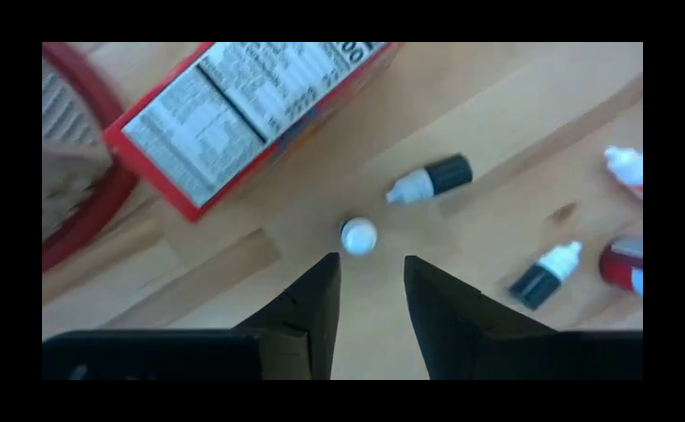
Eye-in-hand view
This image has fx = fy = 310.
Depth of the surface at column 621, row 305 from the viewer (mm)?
Roughly 197 mm.

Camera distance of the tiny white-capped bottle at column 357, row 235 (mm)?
It's about 154 mm away.

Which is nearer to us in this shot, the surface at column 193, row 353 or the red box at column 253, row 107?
It's the surface at column 193, row 353.

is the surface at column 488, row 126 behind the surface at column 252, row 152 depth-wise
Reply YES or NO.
YES

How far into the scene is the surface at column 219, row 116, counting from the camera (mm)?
It's 101 mm away.

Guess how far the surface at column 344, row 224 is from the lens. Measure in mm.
Around 175 mm.

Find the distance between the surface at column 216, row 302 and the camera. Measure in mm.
The camera is 185 mm from the surface at column 216, row 302.

